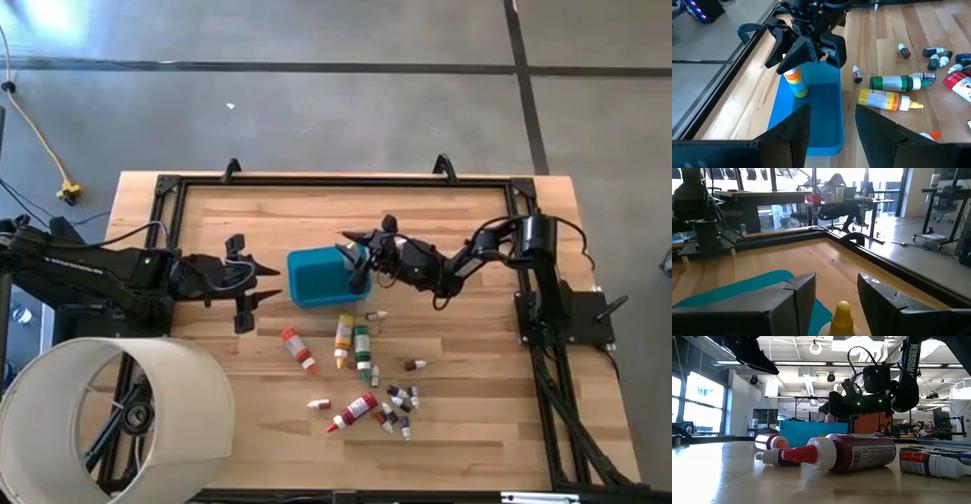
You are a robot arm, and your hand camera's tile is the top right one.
The distance separating the spot at (754, 19) and the yellow bottle seen at (884, 99) is roughly 301.5 cm.
The distance from the camera to the green bottle seen at (896, 83) is 30.4 cm.
The camera sees the blue tub seen at (826, 136) at a depth of 29.0 cm.
From where the picture was taken, the spot at (707, 43) is about 239.0 cm away.
